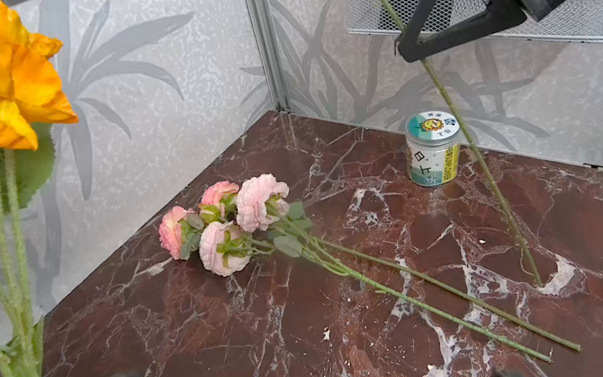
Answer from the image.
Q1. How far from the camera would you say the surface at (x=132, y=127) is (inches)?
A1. Roughly 24.6 in from the viewpoint.

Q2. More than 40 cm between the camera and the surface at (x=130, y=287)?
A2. yes

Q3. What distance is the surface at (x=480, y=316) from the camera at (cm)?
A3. I'd say 41.0 cm.

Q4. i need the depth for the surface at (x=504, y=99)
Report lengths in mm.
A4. That's 621 mm.

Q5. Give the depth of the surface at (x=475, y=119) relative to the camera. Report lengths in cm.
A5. That's 67.1 cm.

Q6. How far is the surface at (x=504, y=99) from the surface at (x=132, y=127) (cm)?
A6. Somewhere around 65.4 cm.

